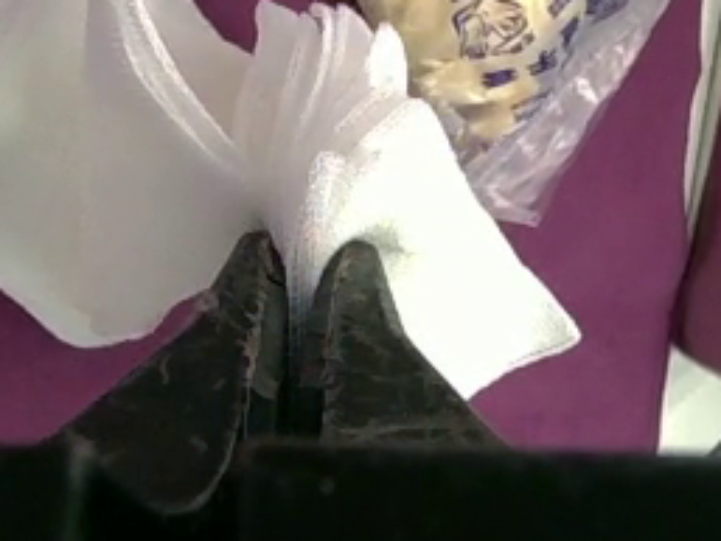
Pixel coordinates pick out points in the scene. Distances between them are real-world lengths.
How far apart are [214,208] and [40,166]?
27 millimetres

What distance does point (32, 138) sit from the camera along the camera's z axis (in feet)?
0.495

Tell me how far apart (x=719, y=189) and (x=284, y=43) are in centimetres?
25.9

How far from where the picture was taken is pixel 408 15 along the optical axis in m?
0.200

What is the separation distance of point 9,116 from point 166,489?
0.306ft

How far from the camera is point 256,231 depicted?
0.470ft

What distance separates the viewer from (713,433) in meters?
0.507

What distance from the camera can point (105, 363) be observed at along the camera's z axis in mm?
201

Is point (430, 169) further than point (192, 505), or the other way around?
point (430, 169)

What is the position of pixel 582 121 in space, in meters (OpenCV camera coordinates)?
(0.053, -0.036, 0.261)

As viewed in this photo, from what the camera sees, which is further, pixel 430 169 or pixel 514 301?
pixel 514 301

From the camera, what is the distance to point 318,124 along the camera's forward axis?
0.438 feet

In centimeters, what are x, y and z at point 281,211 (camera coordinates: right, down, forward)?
(-1.0, -0.7, 13.6)

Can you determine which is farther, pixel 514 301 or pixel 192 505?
pixel 514 301

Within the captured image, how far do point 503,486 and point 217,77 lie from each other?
0.131 m

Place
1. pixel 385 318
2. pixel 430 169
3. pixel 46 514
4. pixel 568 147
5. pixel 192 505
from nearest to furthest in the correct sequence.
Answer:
pixel 46 514
pixel 192 505
pixel 385 318
pixel 430 169
pixel 568 147

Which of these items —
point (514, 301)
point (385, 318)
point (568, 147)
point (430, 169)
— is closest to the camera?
point (385, 318)

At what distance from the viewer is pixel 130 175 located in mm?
153

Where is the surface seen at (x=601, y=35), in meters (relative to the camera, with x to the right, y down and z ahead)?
(0.055, -0.053, 0.245)

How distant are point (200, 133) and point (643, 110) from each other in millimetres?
201

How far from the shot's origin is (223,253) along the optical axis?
14.9cm

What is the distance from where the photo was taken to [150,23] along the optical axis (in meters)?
0.149
